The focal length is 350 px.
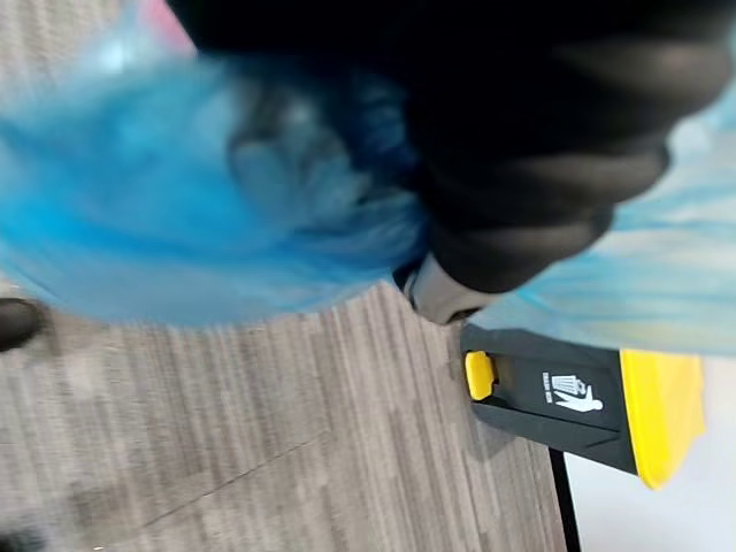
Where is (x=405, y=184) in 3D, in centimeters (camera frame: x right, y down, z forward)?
(0.6, -2.5, 8.7)

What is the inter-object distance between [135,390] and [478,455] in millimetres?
870

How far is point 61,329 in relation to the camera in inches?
18.19

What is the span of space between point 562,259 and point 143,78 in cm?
9.3

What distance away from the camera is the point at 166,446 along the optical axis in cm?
52.5

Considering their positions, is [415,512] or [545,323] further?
[415,512]

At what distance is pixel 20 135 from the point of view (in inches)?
3.53

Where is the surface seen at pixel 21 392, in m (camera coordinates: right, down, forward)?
(-0.450, 0.136, 0.432)

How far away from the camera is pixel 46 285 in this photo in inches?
4.92

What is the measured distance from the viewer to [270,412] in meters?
0.630

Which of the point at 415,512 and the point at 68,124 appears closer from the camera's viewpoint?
the point at 68,124

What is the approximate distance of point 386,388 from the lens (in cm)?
80.4

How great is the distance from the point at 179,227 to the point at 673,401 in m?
0.830

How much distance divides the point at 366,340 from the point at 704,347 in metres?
0.675

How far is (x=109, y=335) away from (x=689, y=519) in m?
1.326

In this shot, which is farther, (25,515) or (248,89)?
(25,515)

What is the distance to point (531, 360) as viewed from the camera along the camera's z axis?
737mm

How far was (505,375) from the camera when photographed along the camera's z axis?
81.0 centimetres

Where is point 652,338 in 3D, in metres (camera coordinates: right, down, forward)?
(0.100, 0.020, 0.129)

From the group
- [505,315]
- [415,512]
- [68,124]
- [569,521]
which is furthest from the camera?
[569,521]

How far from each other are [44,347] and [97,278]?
1.555ft

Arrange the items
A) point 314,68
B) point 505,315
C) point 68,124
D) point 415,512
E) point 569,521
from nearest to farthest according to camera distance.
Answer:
1. point 314,68
2. point 68,124
3. point 505,315
4. point 415,512
5. point 569,521

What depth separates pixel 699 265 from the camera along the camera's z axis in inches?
4.26
